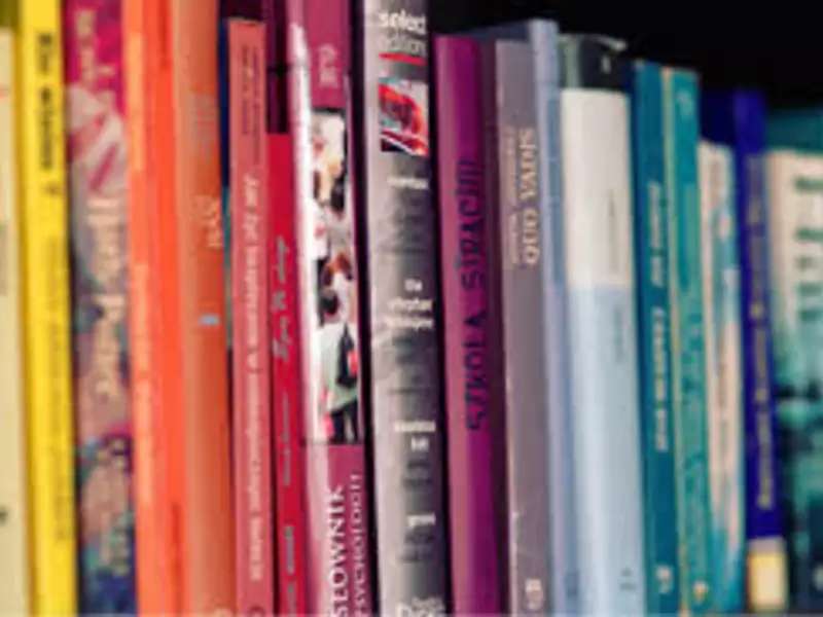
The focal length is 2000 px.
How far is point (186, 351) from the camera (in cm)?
55.5
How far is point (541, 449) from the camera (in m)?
0.61
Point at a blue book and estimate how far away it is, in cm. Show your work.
Location: (760, 407)
Endpoints: (740, 91), (773, 609)
Size in the image = sqrt((773 - 740)^2 + (609 - 91)^2) = 519 px
Actual size ≈ 18.5 cm
Distance from the camera = focal length * actual size / size in the image = 2000 * 18.5 / 519 = 71.3 cm
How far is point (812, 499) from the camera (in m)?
0.72
